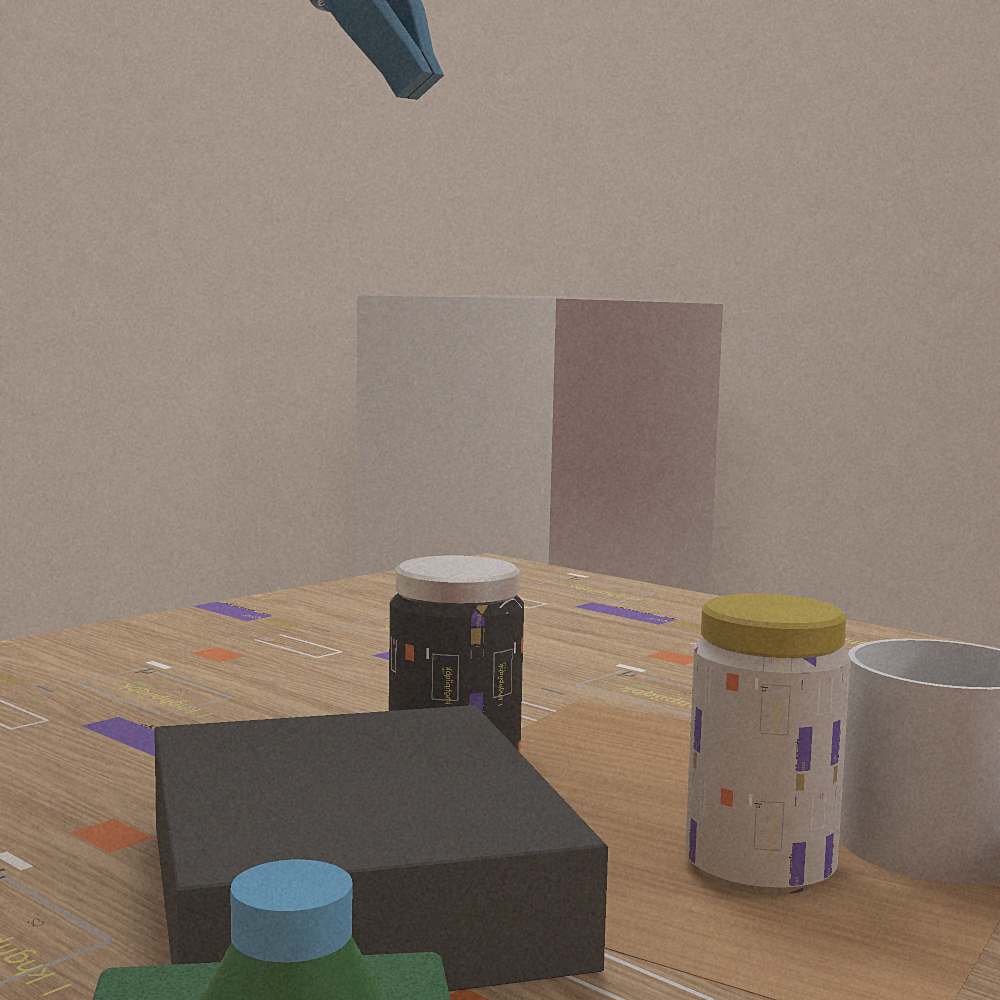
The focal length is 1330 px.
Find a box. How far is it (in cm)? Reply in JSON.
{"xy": [401, 834], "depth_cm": 49.8}
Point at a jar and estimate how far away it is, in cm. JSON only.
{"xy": [458, 638], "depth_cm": 69.2}
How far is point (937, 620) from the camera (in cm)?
322.6
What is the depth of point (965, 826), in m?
0.583
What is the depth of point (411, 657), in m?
0.701
